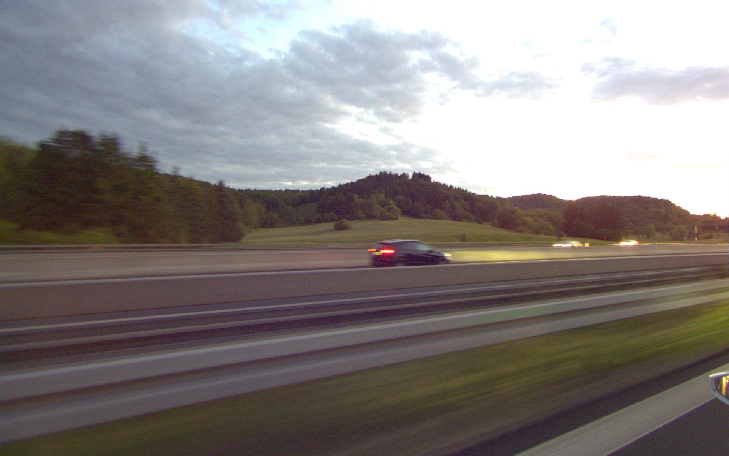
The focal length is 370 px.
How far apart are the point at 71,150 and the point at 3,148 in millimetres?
15662

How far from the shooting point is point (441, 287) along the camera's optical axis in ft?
11.5

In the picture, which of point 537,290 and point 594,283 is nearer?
point 537,290

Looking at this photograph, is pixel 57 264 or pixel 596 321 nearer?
pixel 596 321

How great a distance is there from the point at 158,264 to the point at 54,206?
204 ft

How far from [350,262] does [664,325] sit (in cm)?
1132

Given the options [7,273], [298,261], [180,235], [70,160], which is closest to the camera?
[7,273]

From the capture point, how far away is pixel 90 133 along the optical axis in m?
64.2

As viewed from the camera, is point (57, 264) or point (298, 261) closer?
point (57, 264)

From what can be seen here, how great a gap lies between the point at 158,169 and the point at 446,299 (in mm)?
76086

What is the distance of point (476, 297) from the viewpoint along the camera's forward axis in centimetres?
774

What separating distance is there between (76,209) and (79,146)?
10.5 metres

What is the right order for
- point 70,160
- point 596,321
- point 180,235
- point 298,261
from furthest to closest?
point 180,235
point 70,160
point 298,261
point 596,321

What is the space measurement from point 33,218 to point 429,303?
77.5 m

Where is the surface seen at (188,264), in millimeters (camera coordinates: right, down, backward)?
(-7910, 1438, -16562)

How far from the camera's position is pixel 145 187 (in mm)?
65248

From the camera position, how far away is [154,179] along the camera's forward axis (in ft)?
219

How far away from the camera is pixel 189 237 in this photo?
76.4m

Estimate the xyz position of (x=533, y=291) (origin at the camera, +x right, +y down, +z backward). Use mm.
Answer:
(3867, 1365, -8711)

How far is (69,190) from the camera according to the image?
200 feet

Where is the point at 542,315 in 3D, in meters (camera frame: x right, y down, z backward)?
(1.84, 0.85, -3.92)

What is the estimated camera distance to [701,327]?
18.5 ft

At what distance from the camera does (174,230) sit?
239 ft
